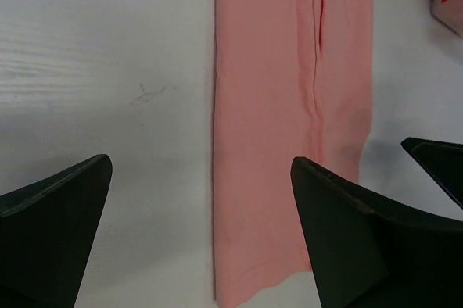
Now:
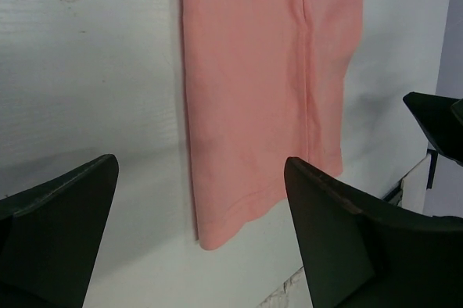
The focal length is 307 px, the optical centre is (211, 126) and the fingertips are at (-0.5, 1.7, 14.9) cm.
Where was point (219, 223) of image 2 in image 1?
[235, 285]
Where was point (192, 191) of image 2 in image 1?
[213, 254]
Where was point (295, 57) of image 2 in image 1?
[308, 145]
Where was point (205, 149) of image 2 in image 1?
[226, 218]
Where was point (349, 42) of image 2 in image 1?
[360, 132]
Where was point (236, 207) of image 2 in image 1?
[252, 272]
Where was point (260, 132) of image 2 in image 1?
[276, 206]
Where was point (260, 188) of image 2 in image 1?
[274, 258]
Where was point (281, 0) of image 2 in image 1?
[296, 99]
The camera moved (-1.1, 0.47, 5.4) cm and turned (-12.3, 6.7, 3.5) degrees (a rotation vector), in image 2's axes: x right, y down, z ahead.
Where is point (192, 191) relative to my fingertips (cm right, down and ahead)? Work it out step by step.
Match in image 1: (213, 254)
Lens distortion: small
With the camera's turn undone = (213, 254) rotated by (12.3, -6.7, -3.5) degrees = (183, 183)
Parallax in x = 183 − 192 = -9 px, too small to triangulate
Depth ≈ 22.0 cm
Right of the camera = (x − centre x) × depth ÷ focal length = (192 − 211) × 22.0 ÷ 307 = -1.4 cm
Down from the camera = (y − centre y) × depth ÷ focal length = (191 − 126) × 22.0 ÷ 307 = 4.7 cm
Offset = (right, down, depth) − fingertips = (-1.4, 4.7, 22.0) − (-0.5, 1.7, 14.9) = (-0.9, 3.0, 7.1) cm
Between the fingers? no
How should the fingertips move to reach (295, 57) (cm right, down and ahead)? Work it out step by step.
Match in image 1: (308, 145)
Lens distortion: small
With the camera's turn undone = (308, 145) rotated by (12.3, -6.7, -3.5) degrees = (269, 74)
Parallax in x = 269 − 295 = -26 px
Pixels from centre = 269 − 211 = 58 px
Depth = (focal length × move right − pixels from centre × move ahead) ÷ parallax = (307 × (-1.1) − 58 × 5.4) ÷ (-26) = (-337.7 − 313.2) ÷ (-26) = -650.9 ÷ (-26) = 25.0 cm
Right of the camera = (x − centre x) × depth ÷ focal length = (295 − 211) × 25.0 ÷ 307 = 6.8 cm
Down from the camera = (y − centre y) × depth ÷ focal length = (57 − 126) × 25.0 ÷ 307 = -5.6 cm
Offset = (right, down, depth) − fingertips = (6.8, -5.6, 25.0) − (-0.5, 1.7, 14.9) = (7.3, -7.3, 10.1) cm
Between the fingers? no
